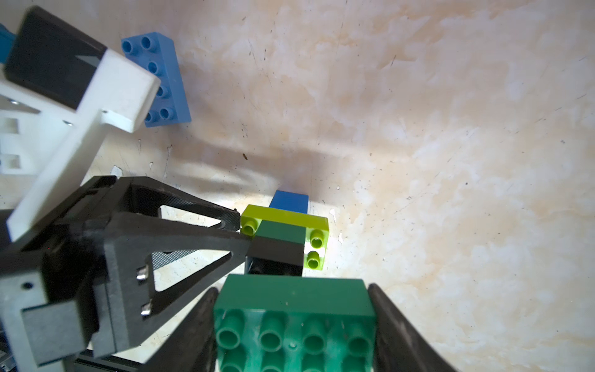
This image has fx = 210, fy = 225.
the surface at (335, 27) depth (from camera) (cm) = 16.3
depth at the surface at (122, 271) (cm) = 9.5
the surface at (415, 145) rearward offset from the surface at (143, 179) (cm) = 3.0
the surface at (465, 35) distance from lens (cm) = 15.7
the surface at (398, 265) → the surface at (465, 35) length (cm) = 19.3
camera range to the surface at (533, 181) (cm) = 18.0
the surface at (398, 265) depth estimate (cm) = 21.3
